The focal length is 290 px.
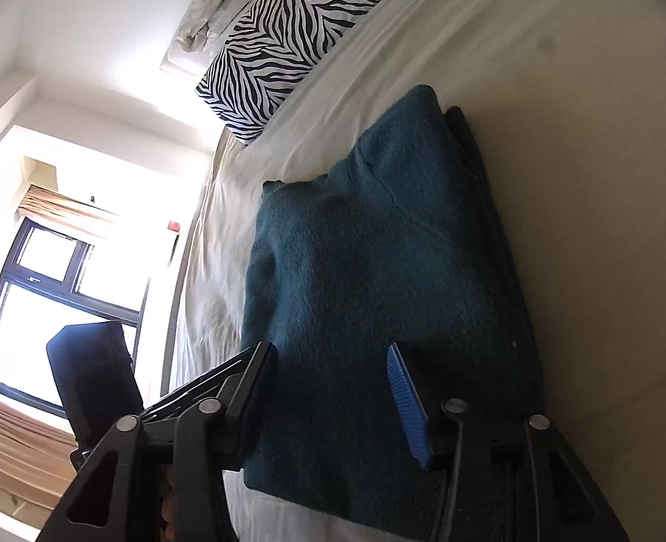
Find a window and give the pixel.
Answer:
[56, 292]

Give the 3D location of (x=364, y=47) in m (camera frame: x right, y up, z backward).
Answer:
(0.051, 0.369, -0.378)

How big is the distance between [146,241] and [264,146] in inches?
97.93

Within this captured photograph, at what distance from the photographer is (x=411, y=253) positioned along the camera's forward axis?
0.173 meters

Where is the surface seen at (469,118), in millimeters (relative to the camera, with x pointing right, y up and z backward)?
(107, 120, -190)

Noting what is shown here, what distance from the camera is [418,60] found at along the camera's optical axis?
25.6 cm

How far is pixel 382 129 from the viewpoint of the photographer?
8.71 inches

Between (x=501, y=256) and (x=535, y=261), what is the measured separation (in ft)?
0.069

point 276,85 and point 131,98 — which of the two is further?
point 131,98

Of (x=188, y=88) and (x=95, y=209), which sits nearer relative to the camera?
(x=188, y=88)

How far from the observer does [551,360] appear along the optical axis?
0.111 m

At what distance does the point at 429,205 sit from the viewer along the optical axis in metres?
0.171

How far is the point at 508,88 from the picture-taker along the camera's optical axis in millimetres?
158

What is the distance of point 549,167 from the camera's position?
13.1 centimetres

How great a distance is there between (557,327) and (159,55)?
7.610ft

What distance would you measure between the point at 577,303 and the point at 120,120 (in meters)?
2.808

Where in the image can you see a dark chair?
[93, 376]

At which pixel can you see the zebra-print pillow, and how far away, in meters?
(283, 49), 0.579 meters

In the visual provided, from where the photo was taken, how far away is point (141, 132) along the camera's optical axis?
5.973ft

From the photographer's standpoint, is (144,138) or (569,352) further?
(144,138)
